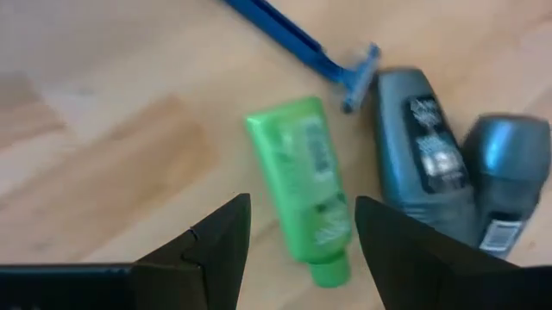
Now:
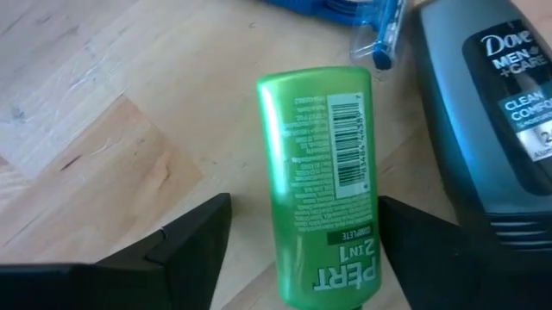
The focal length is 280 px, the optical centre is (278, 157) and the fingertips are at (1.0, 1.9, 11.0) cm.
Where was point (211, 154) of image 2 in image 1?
[229, 144]
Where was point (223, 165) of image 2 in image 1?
[237, 153]
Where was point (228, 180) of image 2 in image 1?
[240, 164]
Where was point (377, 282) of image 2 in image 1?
[350, 232]
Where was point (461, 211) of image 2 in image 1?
[388, 199]
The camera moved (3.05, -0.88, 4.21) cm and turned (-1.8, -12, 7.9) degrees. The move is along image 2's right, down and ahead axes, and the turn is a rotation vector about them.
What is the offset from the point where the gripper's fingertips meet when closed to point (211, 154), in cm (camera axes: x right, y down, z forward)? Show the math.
Same point in image 1: (229, 144)
Lens distortion: small
Corrected for the turn = (229, 144) rotated by (1.8, 12, -7.9) degrees = (286, 138)
Shift in x = 286 - 211 = 75 px
Pixels from centre = 286 - 278 = 8 px
Depth = (focal length * move right - pixels from centre * move ahead) / shift = (280 * 3.05 - 8 * 4.21) / 75 = (854 - 33.68) / 75 = 820.32 / 75 = 10.9 cm
Right of the camera = (x - centre x) * depth / focal length = (211 - 278) * 10.9 / 280 = -2.6 cm
Down from the camera = (y - centre y) * depth / focal length = (154 - 157) * 10.9 / 280 = -0.1 cm
From the fingertips = (right, down, depth) - fingertips = (-2.6, -0.1, 10.9) - (1.0, 1.9, 11.0) = (-3.6, -2.0, -0.1) cm
Between the fingers? no
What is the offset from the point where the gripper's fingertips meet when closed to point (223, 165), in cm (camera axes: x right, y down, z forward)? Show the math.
Same point in image 1: (237, 153)
Lens distortion: small
Corrected for the turn = (237, 153) rotated by (1.8, 12, -7.9) degrees = (295, 146)
Shift in x = 295 - 223 = 72 px
Pixels from centre = 295 - 278 = 17 px
Depth = (focal length * move right - pixels from centre * move ahead) / shift = (280 * 3.05 - 17 * 4.21) / 72 = (854 - 71.57) / 72 = 782.43 / 72 = 10.9 cm
Right of the camera = (x - centre x) * depth / focal length = (223 - 278) * 10.9 / 280 = -2.1 cm
Down from the camera = (y - centre y) * depth / focal length = (165 - 157) * 10.9 / 280 = 0.3 cm
From the fingertips = (right, down, depth) - fingertips = (-2.1, 0.3, 10.9) - (1.0, 1.9, 11.0) = (-3.1, -1.6, -0.1) cm
Between the fingers? maybe
